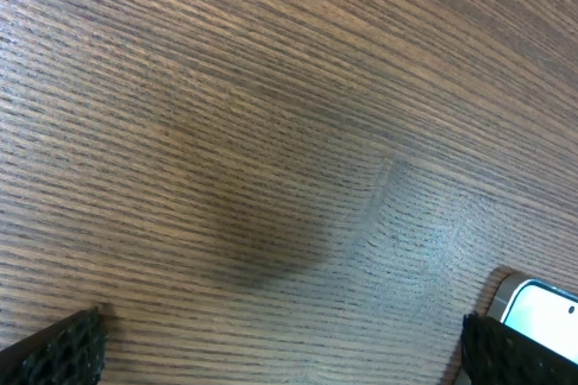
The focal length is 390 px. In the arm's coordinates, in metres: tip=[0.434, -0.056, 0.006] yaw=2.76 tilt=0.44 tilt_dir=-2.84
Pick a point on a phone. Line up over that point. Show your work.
Phone: pixel (559, 320)
Where the gripper would land: (262, 298)
Gap right in the picture ≈ 0.124 m
Gap up in the picture ≈ -0.026 m
Picture right, in the arm's axes = (cos(yaw), sin(yaw)) = (cos(2.76), sin(2.76)) = (-0.928, 0.372)
Picture up, in the arm's axes = (-sin(yaw), cos(yaw)) = (-0.372, -0.928)
Move = gap right * picture right + gap up * picture up = 0.124 * (-0.928, 0.372) + (-0.026) * (-0.372, -0.928) = (-0.105, 0.070) m
New position = tip + move = (0.434, -0.056) + (-0.105, 0.070) = (0.329, 0.014) m
Distance to move = sqrt((-0.105)^2 + 0.070^2) = 0.126 m
Lined up before the move (within 0.02 m)? 0.126 >= 0.02, so no
